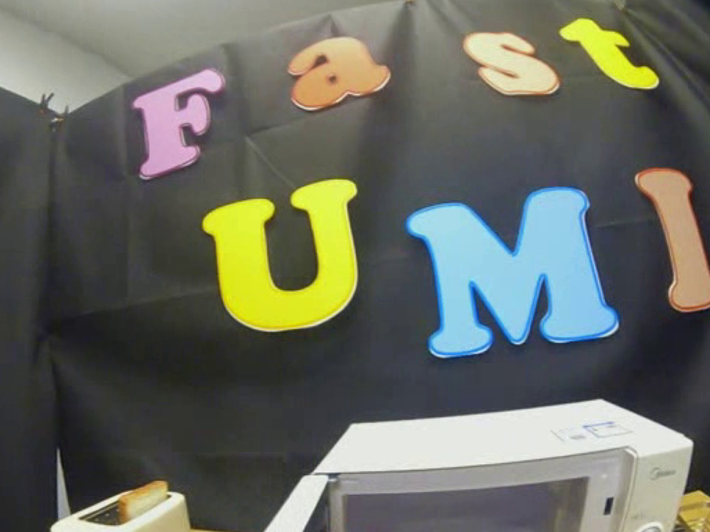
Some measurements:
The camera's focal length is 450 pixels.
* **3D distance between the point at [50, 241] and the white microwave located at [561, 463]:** 111.9 cm.
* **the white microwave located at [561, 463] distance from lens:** 36.4 cm.
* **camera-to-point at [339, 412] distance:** 76.8 cm.
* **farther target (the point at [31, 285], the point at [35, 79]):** The point at [35, 79].
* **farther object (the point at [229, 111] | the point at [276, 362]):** The point at [229, 111].
